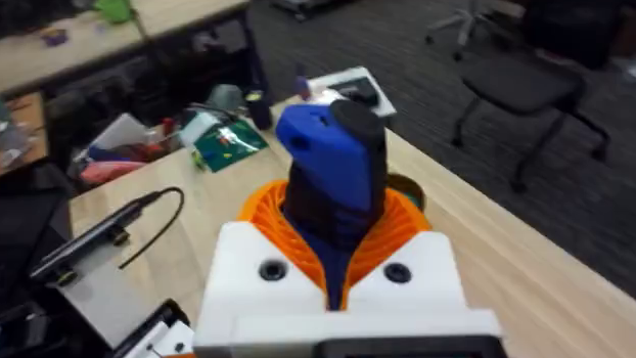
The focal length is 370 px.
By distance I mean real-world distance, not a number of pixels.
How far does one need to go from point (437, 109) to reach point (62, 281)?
243.3 cm

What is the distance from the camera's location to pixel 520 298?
0.592 meters

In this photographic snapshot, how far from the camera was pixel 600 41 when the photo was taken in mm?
1646

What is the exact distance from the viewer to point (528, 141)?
214.6 cm

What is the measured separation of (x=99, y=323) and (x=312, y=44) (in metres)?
3.527

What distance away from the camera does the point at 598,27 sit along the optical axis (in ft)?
5.338

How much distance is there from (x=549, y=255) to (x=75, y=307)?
2.282 ft

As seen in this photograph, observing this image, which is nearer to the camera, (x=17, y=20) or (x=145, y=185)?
(x=145, y=185)

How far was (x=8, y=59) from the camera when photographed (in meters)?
2.195

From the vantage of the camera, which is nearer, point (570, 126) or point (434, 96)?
point (570, 126)

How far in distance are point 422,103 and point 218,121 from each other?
179.4 centimetres

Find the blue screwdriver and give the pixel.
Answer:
[333,163]

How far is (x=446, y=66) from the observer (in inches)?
113.76

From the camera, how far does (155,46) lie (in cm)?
218.2

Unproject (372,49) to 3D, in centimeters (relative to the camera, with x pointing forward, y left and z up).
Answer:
(330.5, -48.7, 115.4)

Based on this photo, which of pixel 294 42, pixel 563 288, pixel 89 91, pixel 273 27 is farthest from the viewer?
pixel 273 27

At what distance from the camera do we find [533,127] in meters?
2.225

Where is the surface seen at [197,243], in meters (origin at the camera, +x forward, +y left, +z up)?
(0.794, 0.253, -0.137)
